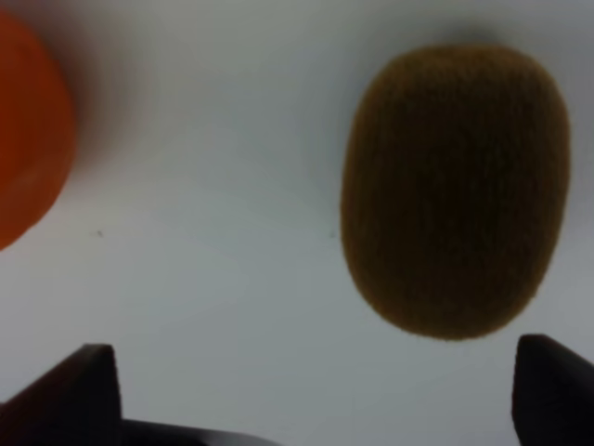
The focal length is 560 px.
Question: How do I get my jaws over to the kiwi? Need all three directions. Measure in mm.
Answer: 33 right, then 32 up, then 27 forward

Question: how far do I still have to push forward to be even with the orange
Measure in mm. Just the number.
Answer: 36

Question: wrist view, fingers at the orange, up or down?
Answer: up

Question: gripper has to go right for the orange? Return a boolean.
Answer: false

